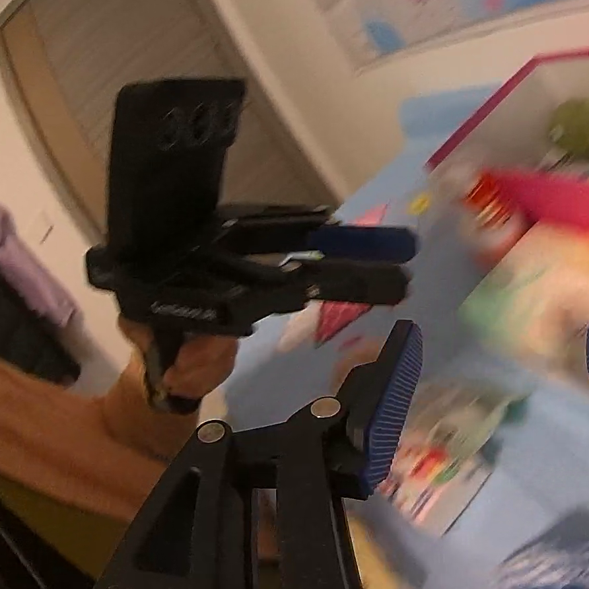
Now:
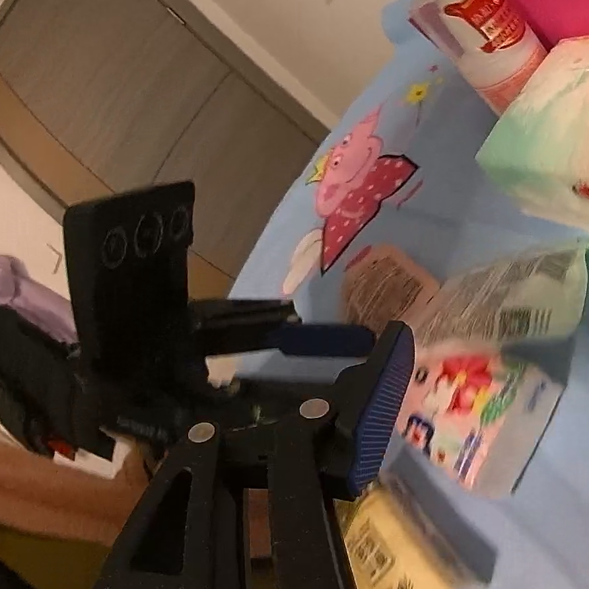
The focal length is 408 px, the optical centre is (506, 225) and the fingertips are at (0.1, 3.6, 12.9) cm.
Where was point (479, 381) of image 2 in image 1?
[435, 459]
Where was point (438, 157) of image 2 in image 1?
[429, 277]
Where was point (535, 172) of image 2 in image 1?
[496, 332]
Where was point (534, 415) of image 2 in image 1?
[468, 486]
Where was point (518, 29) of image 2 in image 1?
[506, 213]
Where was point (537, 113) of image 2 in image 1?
[504, 291]
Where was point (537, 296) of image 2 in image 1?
[464, 423]
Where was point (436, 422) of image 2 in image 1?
[402, 478]
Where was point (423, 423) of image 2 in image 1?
[393, 478]
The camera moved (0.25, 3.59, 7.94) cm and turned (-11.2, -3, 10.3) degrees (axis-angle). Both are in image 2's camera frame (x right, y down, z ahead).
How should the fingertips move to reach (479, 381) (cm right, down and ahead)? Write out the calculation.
In image 1: (435, 459)
Lens distortion: too large to triangulate
Depth ≈ 14.5 cm
Right of the camera ≈ -1.0 cm
Down from the camera ≈ 5.8 cm
From the fingertips = (right, down, depth) - fingertips = (-1.0, 5.8, 14.5) - (0.1, 3.6, 12.9) = (-1.1, 2.2, 1.6) cm
Between the fingers? no
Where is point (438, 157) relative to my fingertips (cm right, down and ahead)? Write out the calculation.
In image 1: (429, 277)
Lens distortion: small
Corrected for the turn = (429, 277) rotated by (11.2, 3, -10.3) degrees = (455, 208)
Shift in y = 208 - 157 = 51 px
Pixels from centre = 208 - 225 = -17 px
Depth = (focal length × move down - pixels from centre × move ahead) / shift = (408 × 3.59 - (-17) × 7.94) / 51 = (1464.72 - (-134.98)) / 51 = 1599.7 / 51 = 31.4 cm
Right of the camera ≈ -5.3 cm
Down from the camera ≈ -5.4 cm
From the fingertips = (right, down, depth) - fingertips = (-5.3, -5.4, 31.4) - (0.1, 3.6, 12.9) = (-5.4, -9.0, 18.5) cm
Between the fingers? no
